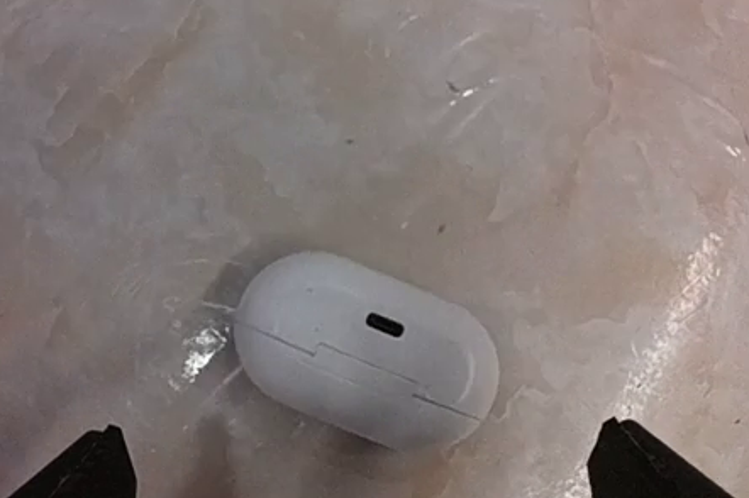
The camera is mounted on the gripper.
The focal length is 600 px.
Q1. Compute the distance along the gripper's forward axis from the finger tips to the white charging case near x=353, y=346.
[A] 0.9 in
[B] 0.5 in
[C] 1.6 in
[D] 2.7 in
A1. [C]

